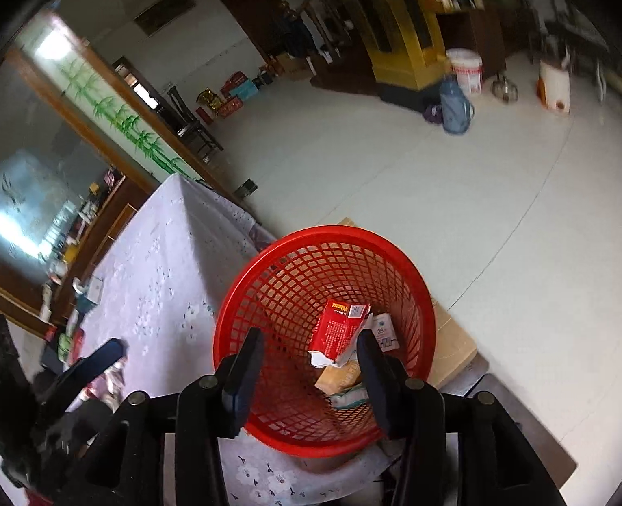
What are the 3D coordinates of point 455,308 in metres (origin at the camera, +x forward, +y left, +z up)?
(0.835, -0.562, -0.209)

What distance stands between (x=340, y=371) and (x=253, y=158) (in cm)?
217.0

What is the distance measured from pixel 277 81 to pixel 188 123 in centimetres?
168.4

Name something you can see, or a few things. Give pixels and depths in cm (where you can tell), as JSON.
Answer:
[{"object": "cloth-covered table", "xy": [159, 266], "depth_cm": 43.5}, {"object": "white bucket", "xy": [467, 73]}, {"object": "red mesh basket", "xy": [248, 290]}, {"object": "yellow cabinet", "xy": [408, 42]}, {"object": "blue jug", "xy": [456, 107], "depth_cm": 109.1}, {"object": "pale tiled floor", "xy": [395, 172], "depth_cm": 131.4}]

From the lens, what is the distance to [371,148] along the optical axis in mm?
1506

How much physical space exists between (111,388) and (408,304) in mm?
511

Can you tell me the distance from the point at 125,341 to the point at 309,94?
115.41 inches

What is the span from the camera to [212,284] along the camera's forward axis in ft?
1.150

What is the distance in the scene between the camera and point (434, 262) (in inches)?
38.13

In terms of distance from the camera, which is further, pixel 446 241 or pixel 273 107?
pixel 273 107

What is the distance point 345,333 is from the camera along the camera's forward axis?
291 millimetres

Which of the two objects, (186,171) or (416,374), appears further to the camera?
(186,171)

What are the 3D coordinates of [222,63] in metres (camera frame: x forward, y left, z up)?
(3.234, 1.519, 3.349)

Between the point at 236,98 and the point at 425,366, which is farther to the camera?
the point at 236,98

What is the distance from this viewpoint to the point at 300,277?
0.940 feet

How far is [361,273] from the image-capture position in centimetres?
27.0

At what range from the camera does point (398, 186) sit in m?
1.253

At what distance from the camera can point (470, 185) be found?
1.060m
